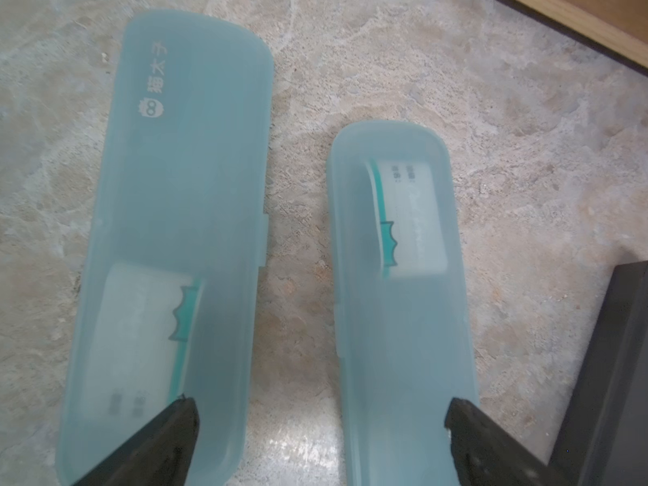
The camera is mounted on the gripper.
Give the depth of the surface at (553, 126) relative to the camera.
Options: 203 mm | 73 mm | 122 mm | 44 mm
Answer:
203 mm
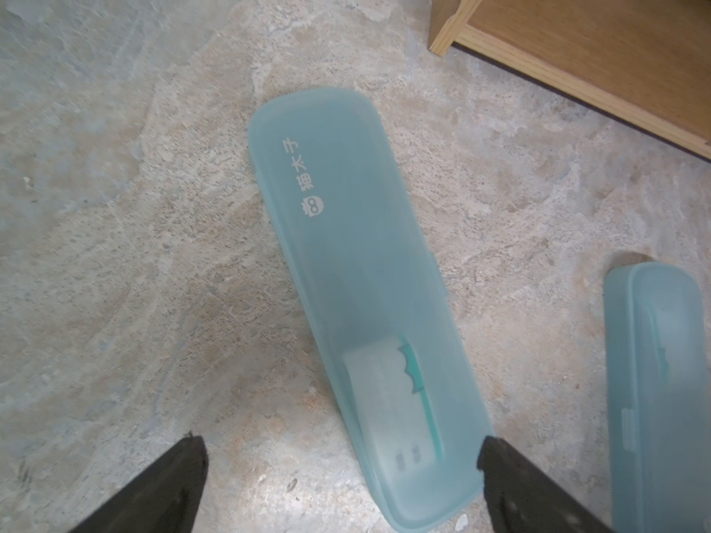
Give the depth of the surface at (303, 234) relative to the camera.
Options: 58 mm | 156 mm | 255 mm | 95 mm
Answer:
156 mm
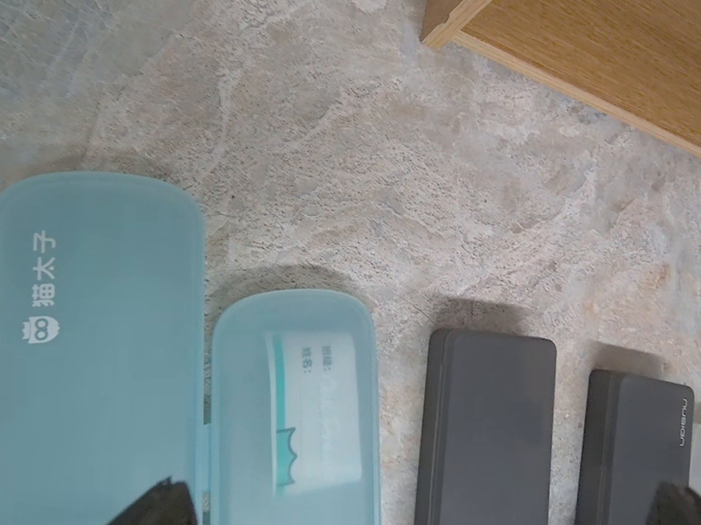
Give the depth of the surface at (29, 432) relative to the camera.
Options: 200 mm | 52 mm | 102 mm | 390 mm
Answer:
200 mm
